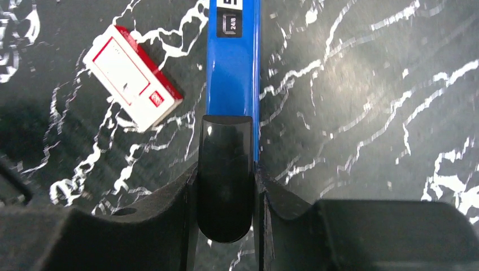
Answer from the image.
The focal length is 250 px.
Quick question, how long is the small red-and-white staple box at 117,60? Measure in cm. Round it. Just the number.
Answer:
7
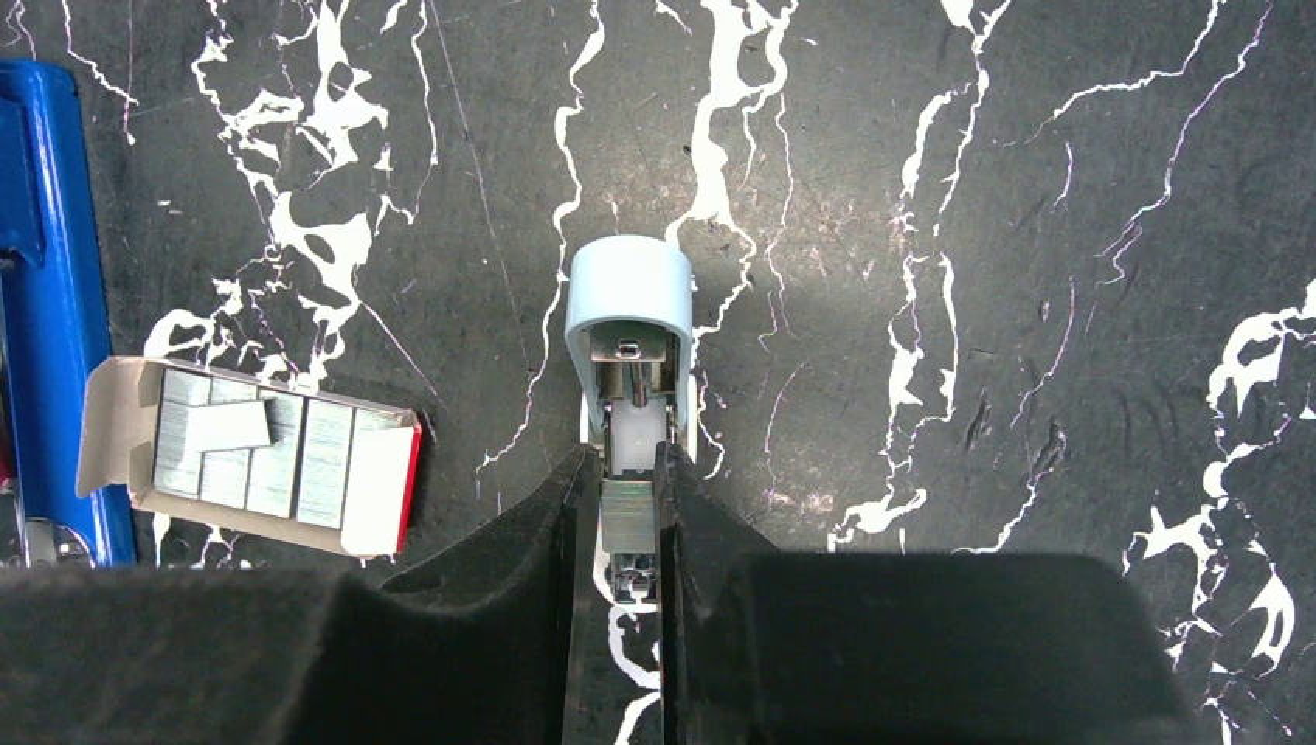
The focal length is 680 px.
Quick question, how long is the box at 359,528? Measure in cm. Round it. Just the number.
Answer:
8
